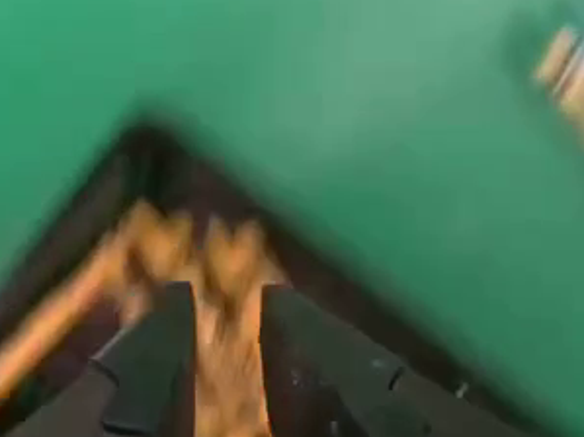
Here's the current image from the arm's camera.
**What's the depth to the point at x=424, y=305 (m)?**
Roughly 0.223 meters.

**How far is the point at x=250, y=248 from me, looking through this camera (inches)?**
Roughly 8.2 inches.

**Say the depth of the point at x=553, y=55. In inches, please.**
Roughly 8.2 inches.

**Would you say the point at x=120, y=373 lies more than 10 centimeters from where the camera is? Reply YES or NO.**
NO.

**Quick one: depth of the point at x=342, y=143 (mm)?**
Roughly 209 millimeters.

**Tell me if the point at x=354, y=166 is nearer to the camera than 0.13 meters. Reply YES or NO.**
NO.

